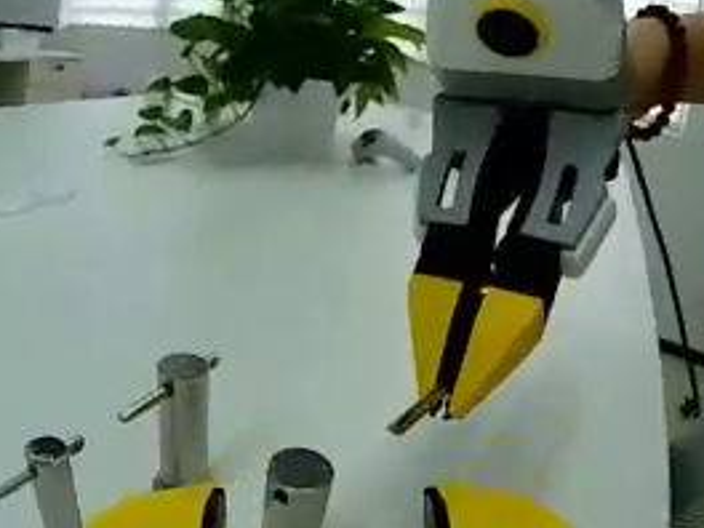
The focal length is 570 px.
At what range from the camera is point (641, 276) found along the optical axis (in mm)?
601

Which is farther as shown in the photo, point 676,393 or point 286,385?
point 676,393

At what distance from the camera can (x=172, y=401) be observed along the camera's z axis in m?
0.19

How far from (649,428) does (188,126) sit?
0.62 m

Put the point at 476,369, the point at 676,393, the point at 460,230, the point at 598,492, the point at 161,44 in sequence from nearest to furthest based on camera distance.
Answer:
the point at 476,369, the point at 460,230, the point at 598,492, the point at 676,393, the point at 161,44

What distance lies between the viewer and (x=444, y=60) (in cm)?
20.4

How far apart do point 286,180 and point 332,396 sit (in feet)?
1.55

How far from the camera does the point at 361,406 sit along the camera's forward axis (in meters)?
0.30

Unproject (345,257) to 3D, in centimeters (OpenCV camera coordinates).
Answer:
(-0.6, -0.6, 49.8)

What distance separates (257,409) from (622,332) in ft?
1.05

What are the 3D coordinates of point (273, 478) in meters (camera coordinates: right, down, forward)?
(-0.022, 0.063, 0.156)

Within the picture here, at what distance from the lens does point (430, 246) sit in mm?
206

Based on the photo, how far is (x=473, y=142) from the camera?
0.21m

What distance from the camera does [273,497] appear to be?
15.5 cm

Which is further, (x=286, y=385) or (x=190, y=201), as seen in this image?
(x=190, y=201)

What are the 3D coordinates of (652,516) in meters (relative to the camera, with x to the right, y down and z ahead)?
(0.151, 0.126, 0.233)

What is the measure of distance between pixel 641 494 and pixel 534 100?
0.20m

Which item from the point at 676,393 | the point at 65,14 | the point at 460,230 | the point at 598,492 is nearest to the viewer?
the point at 460,230

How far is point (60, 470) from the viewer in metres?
0.14

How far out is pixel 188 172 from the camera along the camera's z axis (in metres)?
0.68

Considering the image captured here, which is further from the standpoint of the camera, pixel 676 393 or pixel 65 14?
pixel 65 14

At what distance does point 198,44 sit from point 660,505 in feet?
2.52

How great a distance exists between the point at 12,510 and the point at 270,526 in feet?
0.36
